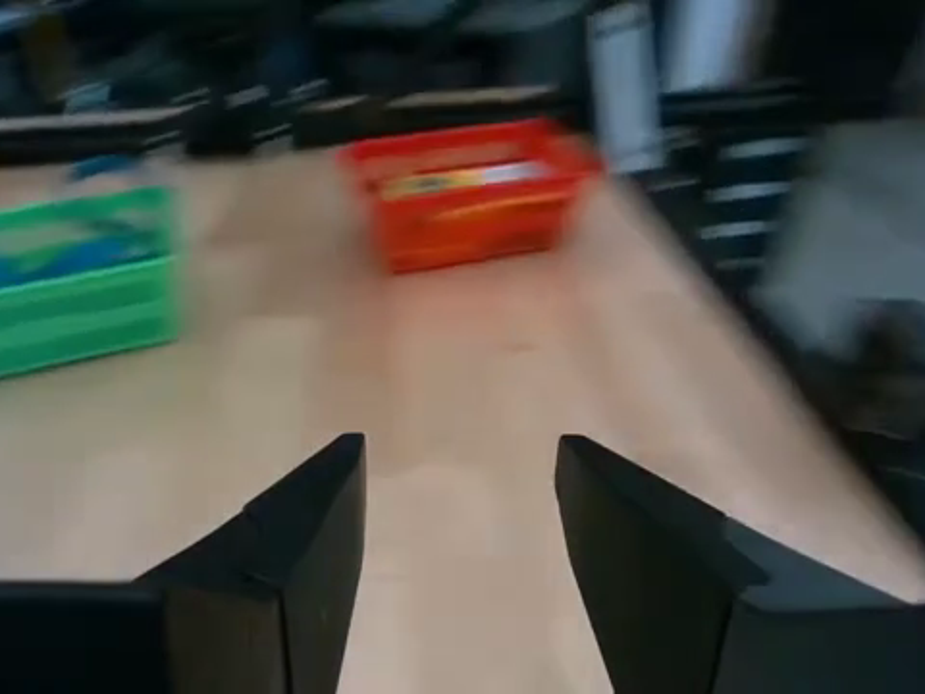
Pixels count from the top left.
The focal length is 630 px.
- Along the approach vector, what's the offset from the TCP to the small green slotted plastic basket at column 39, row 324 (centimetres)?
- 23.4 cm
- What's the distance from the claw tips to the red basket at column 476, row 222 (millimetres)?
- 362 mm
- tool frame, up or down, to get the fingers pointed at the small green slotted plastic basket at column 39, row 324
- Down
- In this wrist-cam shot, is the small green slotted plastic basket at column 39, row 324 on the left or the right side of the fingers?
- Left
